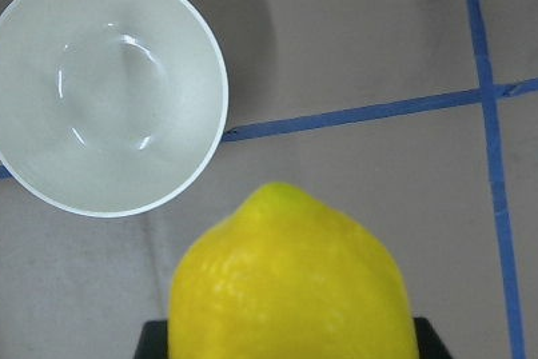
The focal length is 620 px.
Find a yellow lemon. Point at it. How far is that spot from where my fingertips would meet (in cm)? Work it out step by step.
Where the fingertips would meet: pixel (284, 351), depth ≈ 16.0 cm
Yellow lemon: pixel (294, 342), depth ≈ 12.6 cm
Forward = object depth - fingertip depth = 12.6 - 16.0 = -3.4 cm
Right of the fingertips ≈ -0.1 cm
Down from the fingertips ≈ -1.4 cm
Distance = √(forward² + right² + down²) = √((-3.4)² + (-0.1)² + (-1.4)²) = 3.7 cm
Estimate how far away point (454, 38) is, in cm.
42.7
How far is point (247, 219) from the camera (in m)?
0.148
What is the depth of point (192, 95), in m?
0.426
